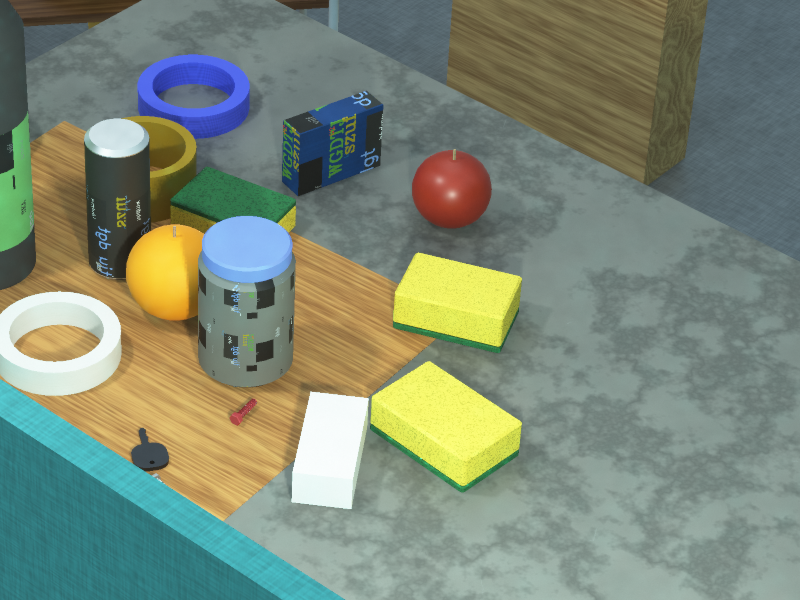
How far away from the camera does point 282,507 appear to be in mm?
1902

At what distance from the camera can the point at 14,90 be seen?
198.5 cm

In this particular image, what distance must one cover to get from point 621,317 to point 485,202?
0.532ft

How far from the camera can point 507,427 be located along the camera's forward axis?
1.93 meters

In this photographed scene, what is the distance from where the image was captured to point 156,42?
2.40 metres

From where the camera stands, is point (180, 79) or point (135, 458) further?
point (180, 79)

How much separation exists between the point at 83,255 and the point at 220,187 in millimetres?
134

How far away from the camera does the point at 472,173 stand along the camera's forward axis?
2153 mm

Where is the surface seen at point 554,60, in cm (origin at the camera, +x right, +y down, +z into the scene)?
(20.9, -32.4, 337.8)

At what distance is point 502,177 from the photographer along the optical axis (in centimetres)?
225.1

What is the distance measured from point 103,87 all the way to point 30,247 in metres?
0.28

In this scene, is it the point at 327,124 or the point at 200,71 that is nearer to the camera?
the point at 327,124

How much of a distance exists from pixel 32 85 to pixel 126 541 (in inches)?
45.40

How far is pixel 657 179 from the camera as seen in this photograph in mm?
3410

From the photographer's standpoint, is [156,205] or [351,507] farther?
[156,205]

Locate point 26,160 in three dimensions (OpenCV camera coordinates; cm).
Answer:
(-30.5, -11.4, 204.2)

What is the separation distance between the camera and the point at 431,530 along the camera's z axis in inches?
74.42
